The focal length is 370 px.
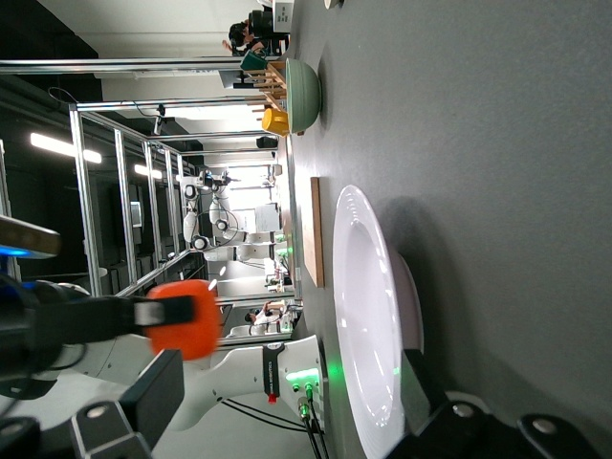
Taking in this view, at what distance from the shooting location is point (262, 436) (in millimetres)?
927

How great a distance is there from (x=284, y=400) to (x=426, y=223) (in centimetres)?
79.4

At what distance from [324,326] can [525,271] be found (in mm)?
724

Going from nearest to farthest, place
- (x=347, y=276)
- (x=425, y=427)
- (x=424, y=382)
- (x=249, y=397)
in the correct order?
(x=425, y=427) → (x=424, y=382) → (x=347, y=276) → (x=249, y=397)

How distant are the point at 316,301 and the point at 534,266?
880mm

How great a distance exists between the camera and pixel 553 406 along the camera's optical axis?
13.5 cm

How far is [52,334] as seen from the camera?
0.274 meters

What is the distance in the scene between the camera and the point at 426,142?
9.04 inches

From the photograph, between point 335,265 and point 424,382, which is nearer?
point 424,382

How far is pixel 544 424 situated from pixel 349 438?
1.871 ft

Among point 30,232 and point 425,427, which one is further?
point 30,232

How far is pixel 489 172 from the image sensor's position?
0.166 meters

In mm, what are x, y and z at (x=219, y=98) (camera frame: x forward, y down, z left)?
(2159, -772, 527)

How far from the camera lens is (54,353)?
287 mm

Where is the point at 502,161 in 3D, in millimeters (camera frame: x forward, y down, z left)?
(156, -30, -82)

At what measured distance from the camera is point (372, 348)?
0.343m

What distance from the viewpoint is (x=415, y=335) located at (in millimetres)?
228

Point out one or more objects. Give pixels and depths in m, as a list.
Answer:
- held orange (203, 335): 0.313 m
- plate (368, 316): 0.356 m
